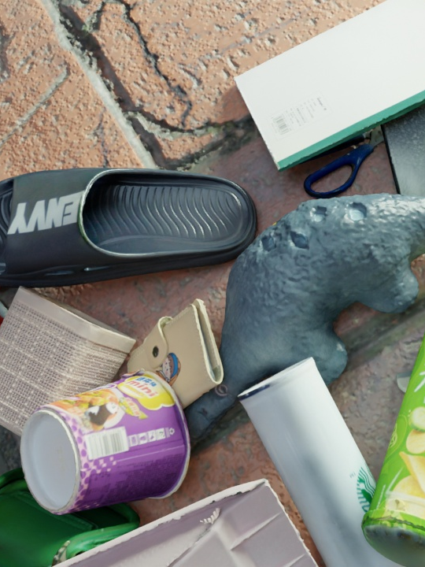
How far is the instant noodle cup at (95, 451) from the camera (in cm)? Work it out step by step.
Endpoints: (20, 442), (190, 442)
Real span ≈ 13.9 cm
Span in pixels = 190 − 20 = 170 px
Focal length ≈ 720 px
Depth = focal length × real span ÷ span in pixels = 720 × 13.9 ÷ 170 = 58.9 cm
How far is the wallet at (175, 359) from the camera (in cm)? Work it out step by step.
Endpoints: (127, 371), (208, 315)
Real span ≈ 8.6 cm
Span in pixels = √((208 − 127)² + (371 − 315)²) = 98 px
Depth = focal length × real span ÷ span in pixels = 720 × 8.6 ÷ 98 = 63.2 cm
